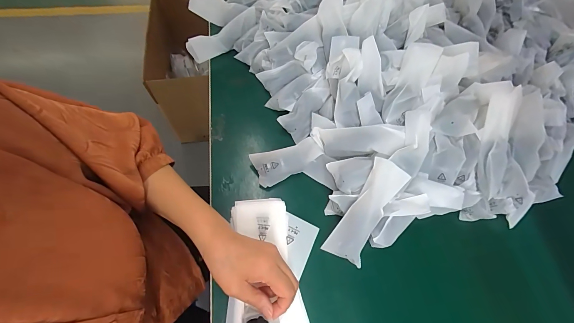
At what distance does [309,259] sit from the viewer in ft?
1.283

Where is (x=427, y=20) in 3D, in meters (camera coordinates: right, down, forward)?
(0.242, -0.243, 0.474)

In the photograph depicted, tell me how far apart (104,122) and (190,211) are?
15.1 cm

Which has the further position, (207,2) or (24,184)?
(207,2)

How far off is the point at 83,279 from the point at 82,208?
0.206ft

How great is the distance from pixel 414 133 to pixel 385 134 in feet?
0.148

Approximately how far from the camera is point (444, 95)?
1.469 feet

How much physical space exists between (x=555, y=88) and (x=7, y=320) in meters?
0.814

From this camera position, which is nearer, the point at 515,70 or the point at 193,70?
the point at 515,70

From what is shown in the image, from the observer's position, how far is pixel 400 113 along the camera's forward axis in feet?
1.436

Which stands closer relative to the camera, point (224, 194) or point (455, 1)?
point (224, 194)

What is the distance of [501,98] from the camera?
40.2cm

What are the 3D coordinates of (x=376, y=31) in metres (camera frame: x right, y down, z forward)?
(0.164, -0.238, 0.504)

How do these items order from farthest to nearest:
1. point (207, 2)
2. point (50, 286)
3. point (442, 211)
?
point (207, 2), point (442, 211), point (50, 286)

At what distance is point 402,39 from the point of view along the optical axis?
0.503 metres

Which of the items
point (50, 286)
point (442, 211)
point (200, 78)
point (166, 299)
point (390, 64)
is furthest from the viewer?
point (200, 78)

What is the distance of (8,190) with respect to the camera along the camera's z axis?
19.9cm

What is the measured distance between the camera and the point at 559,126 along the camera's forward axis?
0.494 m

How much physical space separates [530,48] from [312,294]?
64.6cm

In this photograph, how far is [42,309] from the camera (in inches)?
7.52

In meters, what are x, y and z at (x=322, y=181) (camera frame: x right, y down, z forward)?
(0.057, 0.033, 0.444)

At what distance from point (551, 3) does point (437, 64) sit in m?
0.416

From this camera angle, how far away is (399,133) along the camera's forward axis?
427mm
